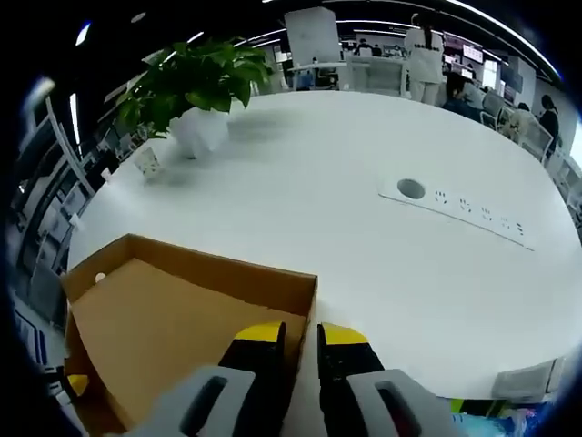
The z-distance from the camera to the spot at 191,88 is 24.3 cm.
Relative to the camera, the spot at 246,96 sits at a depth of 35.3 cm.
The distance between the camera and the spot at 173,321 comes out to 14.4 cm.
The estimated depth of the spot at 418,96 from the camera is 149.2 cm.
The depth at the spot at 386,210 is 21.3 cm.
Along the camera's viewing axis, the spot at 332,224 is 21.4 cm out.
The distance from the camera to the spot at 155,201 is 33.0 cm.
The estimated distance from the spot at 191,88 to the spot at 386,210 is 40.2 cm.
